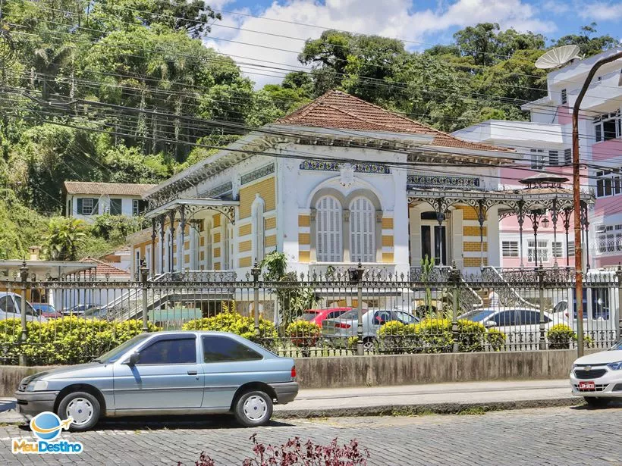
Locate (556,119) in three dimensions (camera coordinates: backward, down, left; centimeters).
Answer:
(-5644, -733, -1580)

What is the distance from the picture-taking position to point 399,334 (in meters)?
19.5

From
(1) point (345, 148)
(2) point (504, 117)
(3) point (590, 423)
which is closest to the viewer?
(3) point (590, 423)

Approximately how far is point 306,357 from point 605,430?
7.25 metres

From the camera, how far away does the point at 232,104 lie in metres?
70.0

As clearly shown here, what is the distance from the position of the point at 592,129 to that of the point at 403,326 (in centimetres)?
3419

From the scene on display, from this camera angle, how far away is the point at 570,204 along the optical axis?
113ft

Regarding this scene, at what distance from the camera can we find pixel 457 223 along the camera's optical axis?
1377 inches

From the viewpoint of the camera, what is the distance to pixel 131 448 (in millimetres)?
11070

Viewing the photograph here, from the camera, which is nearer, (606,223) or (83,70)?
(606,223)

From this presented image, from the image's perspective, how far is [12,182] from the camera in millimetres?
65562

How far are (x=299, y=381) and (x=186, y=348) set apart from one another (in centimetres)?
523

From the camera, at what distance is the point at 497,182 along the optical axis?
115 feet

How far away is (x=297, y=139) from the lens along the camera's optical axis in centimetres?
3019

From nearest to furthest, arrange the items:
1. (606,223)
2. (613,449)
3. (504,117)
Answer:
(613,449), (606,223), (504,117)

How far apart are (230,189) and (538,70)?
149 ft

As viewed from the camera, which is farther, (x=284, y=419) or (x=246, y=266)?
(x=246, y=266)

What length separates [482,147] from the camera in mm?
35062

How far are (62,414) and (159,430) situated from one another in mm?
1541

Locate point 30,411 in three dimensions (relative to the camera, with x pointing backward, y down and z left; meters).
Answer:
(-12.45, 2.53, 3.98)

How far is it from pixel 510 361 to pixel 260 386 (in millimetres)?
8549

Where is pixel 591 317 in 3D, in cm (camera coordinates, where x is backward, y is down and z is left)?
(-2159, 209, -690)

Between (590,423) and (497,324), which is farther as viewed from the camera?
(497,324)
